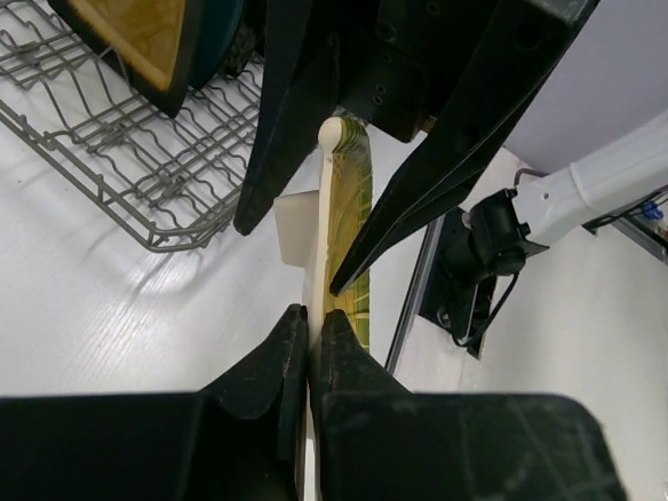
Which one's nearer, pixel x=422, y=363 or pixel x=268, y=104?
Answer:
pixel x=268, y=104
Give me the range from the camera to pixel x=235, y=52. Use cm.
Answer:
55.2
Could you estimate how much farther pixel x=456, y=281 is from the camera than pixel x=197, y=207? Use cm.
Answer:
11.0
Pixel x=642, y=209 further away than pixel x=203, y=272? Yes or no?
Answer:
yes
